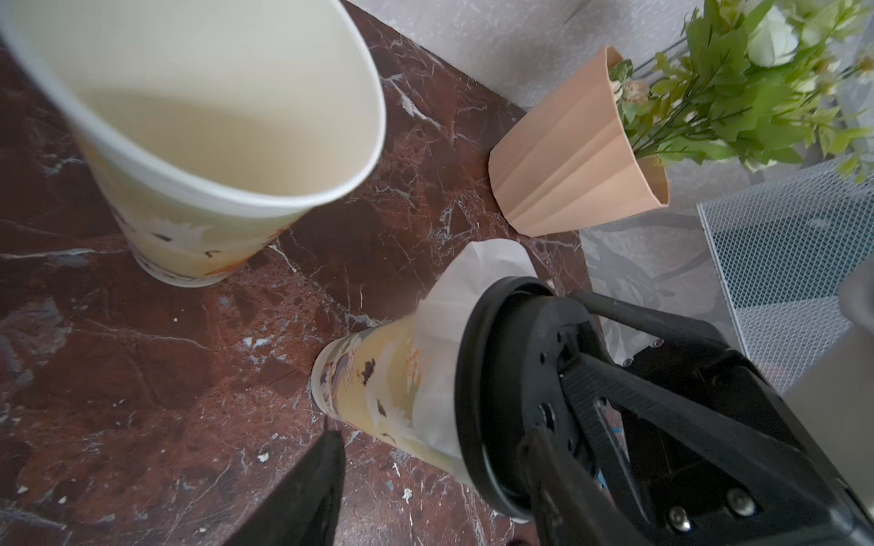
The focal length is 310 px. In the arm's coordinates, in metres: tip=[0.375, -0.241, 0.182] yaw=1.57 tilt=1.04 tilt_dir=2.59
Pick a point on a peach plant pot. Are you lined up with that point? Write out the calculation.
Peach plant pot: pixel (569, 177)
Spot straight below the gripper: (273, 418)
Gap right in the image ≈ 0.254 m
Gap up in the image ≈ 0.242 m
Image right, in the arm's axes = (cos(yaw), sin(yaw)) = (cos(1.57), sin(1.57)) = (0.001, 1.000)
Image up, in the arm's axes = (-sin(yaw), cos(yaw)) = (-1.000, 0.001)
Move = gap right × image right + gap up × image up = 0.254 × (0.001, 1.000) + 0.242 × (-1.000, 0.001) = (-0.242, 0.254) m
Target = tip + move = (0.375, -0.241) + (-0.242, 0.254) = (0.133, 0.013) m
Distance to move = √((-0.242)² + 0.254²) = 0.351 m
Lined up (within 0.02 m)? 0.351 ≥ 0.02, so no
